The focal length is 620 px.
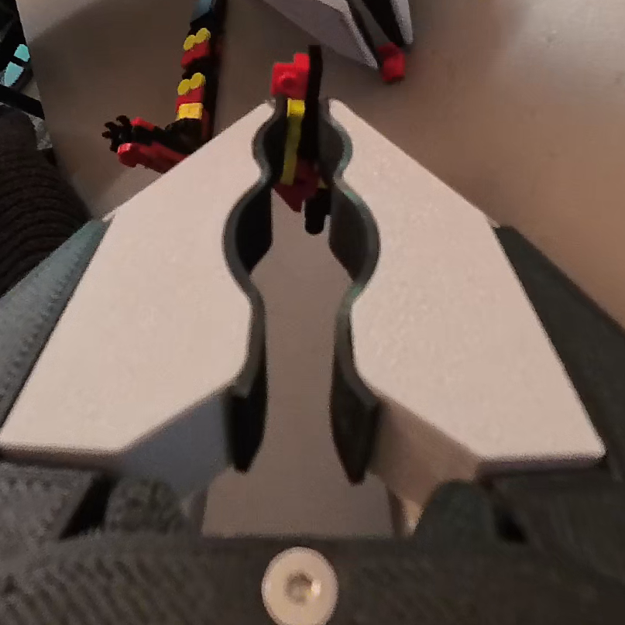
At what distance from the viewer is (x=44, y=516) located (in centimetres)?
6.5

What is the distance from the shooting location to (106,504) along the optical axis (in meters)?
0.067

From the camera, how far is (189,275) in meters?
0.086

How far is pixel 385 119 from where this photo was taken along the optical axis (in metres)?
0.195
